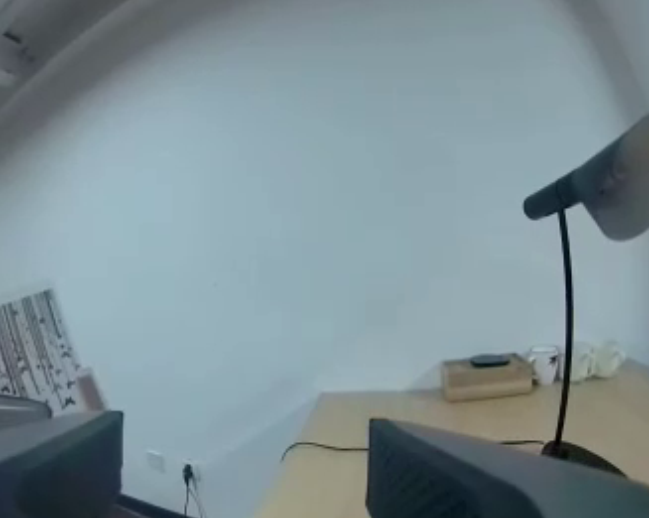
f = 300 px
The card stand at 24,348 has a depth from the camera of 6 in.
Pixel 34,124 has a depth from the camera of 48 in.
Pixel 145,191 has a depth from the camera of 41 in.
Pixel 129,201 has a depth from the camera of 42 in.
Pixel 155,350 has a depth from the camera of 40 in.
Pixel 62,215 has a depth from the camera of 45 in.
